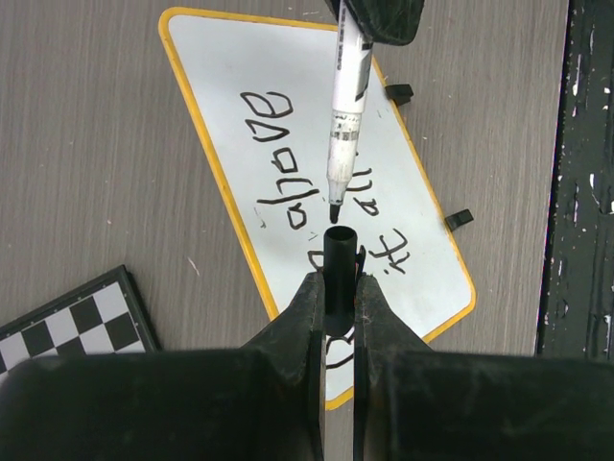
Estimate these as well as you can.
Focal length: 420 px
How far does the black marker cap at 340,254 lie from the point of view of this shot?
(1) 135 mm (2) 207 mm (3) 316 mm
1
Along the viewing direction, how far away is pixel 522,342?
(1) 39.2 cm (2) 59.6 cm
1
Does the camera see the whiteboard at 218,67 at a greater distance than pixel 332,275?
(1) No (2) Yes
2
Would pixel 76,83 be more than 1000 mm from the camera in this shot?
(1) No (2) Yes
1
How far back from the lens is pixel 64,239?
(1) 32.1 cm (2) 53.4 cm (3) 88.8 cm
2
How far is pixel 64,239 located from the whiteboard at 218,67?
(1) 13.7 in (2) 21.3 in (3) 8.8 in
1
